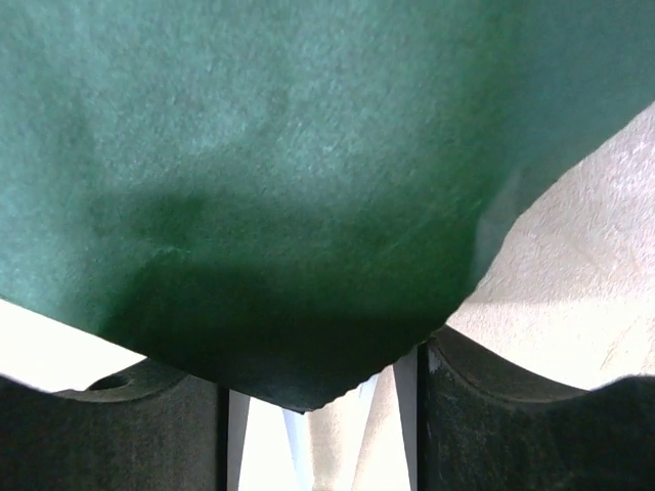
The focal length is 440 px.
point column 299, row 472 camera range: 8.5 inches
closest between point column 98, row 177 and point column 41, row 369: Point column 98, row 177
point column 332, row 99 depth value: 3.4 inches
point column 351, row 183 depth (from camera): 3.5 inches
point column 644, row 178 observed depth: 4.5 inches
